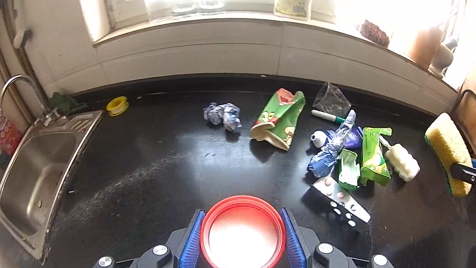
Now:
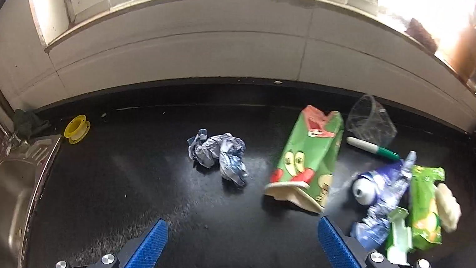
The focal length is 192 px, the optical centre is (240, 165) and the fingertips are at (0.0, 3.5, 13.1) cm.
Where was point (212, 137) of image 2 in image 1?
[219, 105]
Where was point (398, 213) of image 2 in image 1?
[348, 155]
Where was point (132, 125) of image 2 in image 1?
[162, 103]
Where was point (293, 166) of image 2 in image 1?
[266, 118]
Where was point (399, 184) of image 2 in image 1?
[342, 130]
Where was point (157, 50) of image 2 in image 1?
[182, 54]
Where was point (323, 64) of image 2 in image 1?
[294, 63]
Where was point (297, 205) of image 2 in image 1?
[271, 144]
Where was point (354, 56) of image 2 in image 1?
[316, 56]
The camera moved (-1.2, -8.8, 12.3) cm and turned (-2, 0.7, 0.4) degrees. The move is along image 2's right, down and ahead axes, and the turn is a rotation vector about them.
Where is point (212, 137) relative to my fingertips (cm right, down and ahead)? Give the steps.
In image 1: (219, 105)
Lens distortion: too large to triangulate
Depth ≈ 21.2 cm
Right of the camera = (x - centre x) * depth / focal length = (212 - 240) * 21.2 / 192 = -3.1 cm
Down from the camera = (y - centre y) * depth / focal length = (137 - 165) * 21.2 / 192 = -3.1 cm
From the fingertips = (right, down, depth) - fingertips = (-3.1, -3.1, 21.2) - (0.0, 3.5, 13.1) = (-3.1, -6.6, 8.1) cm
Is that point where the fingertips would close? no
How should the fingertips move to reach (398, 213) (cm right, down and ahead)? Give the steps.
In image 1: (348, 155)
Lens distortion: too large to triangulate
Depth ≈ 17.2 cm
Right of the camera ≈ 19.5 cm
Down from the camera ≈ 5.9 cm
From the fingertips = (right, down, depth) - fingertips = (19.5, 5.9, 17.2) - (0.0, 3.5, 13.1) = (19.5, 2.4, 4.1) cm
Is that point where the fingertips would close? no
